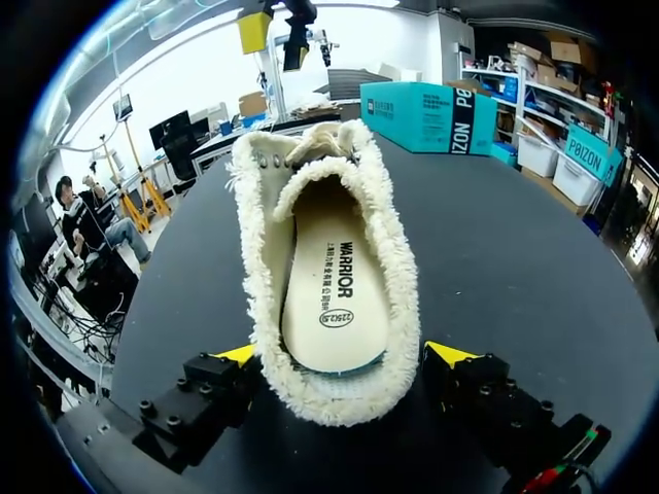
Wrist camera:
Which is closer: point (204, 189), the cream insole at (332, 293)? The cream insole at (332, 293).
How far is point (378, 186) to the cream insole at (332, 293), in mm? It's about 57 mm.
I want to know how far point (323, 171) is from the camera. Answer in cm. The depth is 8.7 cm.
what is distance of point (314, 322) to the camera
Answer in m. About 0.098 m.
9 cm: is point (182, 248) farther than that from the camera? yep
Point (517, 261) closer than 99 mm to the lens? nope
